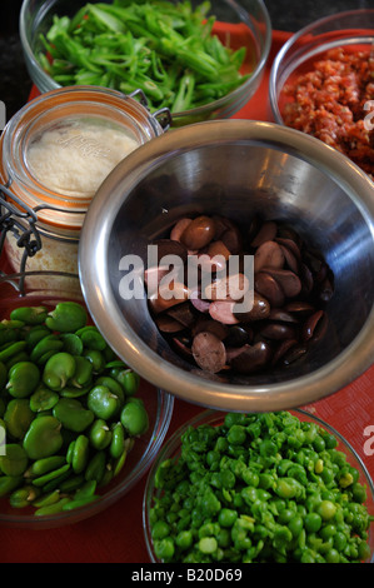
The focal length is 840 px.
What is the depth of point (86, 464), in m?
0.416
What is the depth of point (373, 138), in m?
0.533
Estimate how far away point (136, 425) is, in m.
0.423
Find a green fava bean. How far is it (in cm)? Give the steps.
Location: (43, 438)
Endpoints: (31, 458), (54, 417)
Size in pixels = sqrt((54 - 31)^2 + (458 - 417)^2) = 47 px
Actual size ≈ 2.3 cm
Distance = focal length * actual size / size in pixels = 840 * 2.3 / 47 = 41.1 cm
